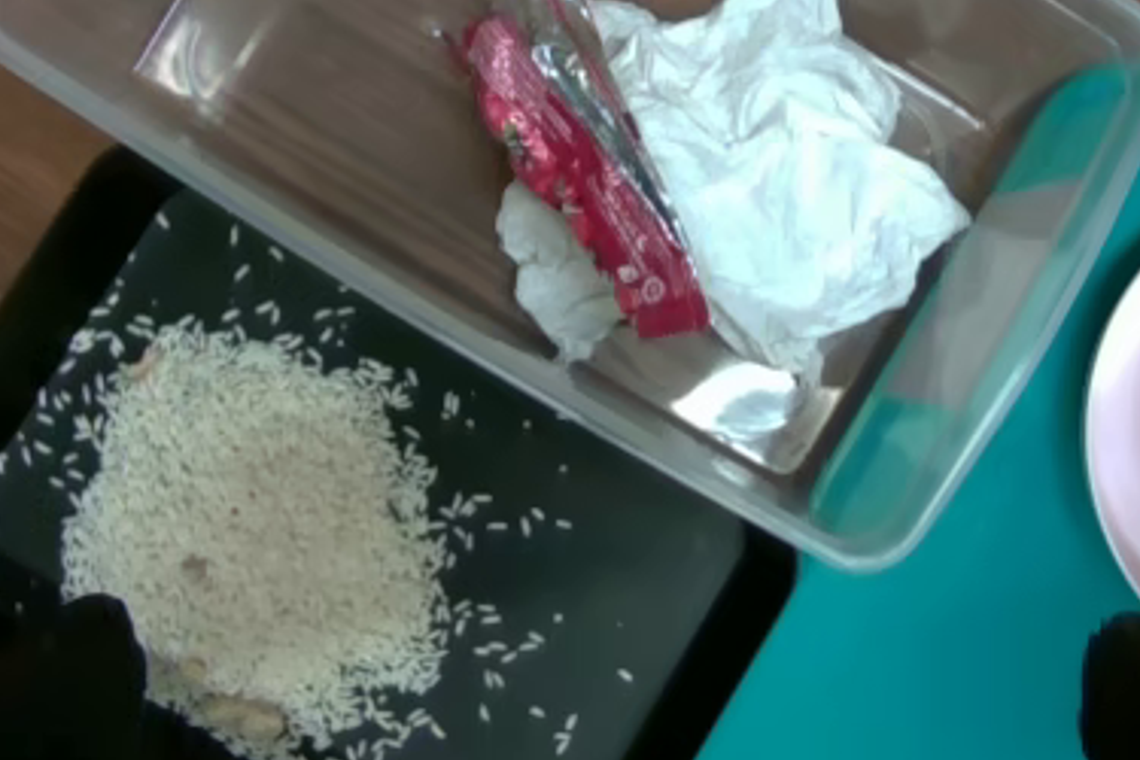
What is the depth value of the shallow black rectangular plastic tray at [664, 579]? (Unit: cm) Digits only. 36.2
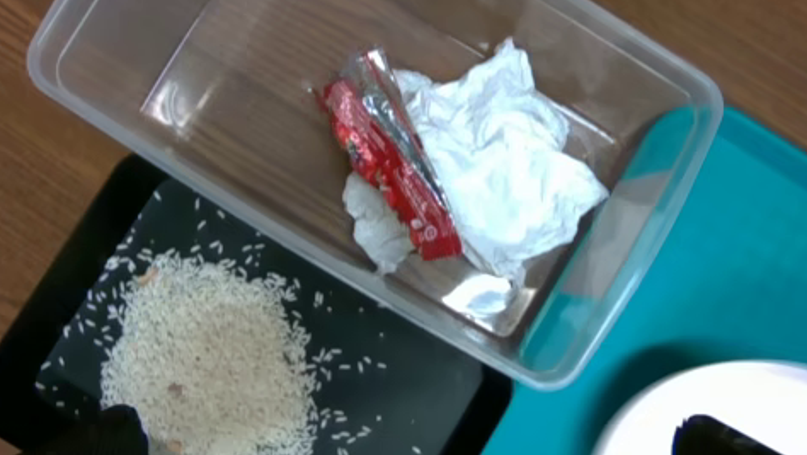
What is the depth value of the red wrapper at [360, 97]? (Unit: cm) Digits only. 32.2
